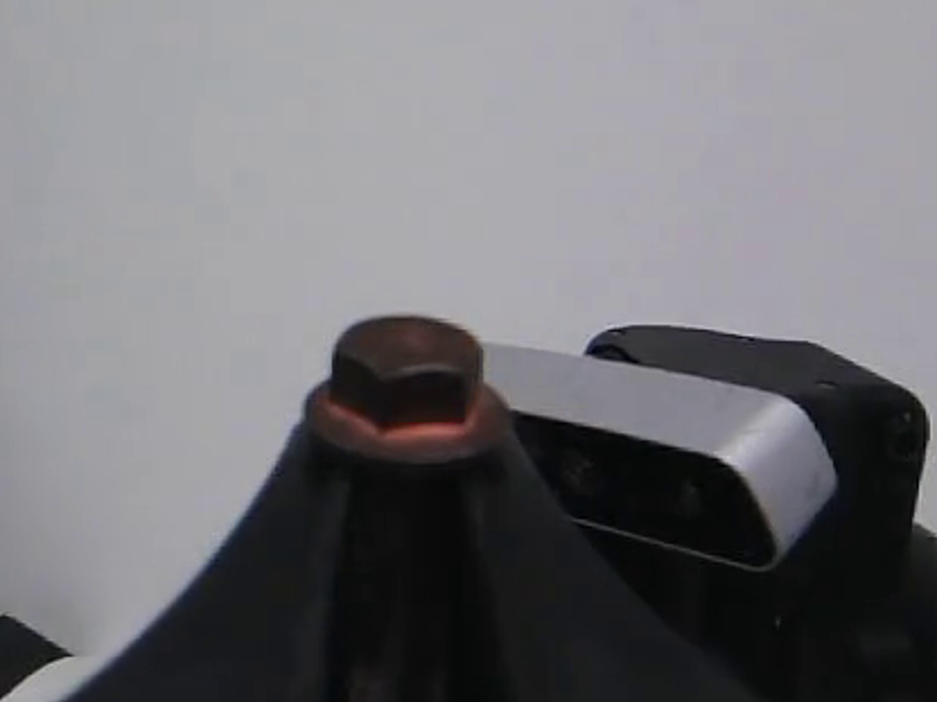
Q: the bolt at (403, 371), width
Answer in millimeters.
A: 14 mm
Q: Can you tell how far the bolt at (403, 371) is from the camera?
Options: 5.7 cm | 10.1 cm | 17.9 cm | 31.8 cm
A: 10.1 cm
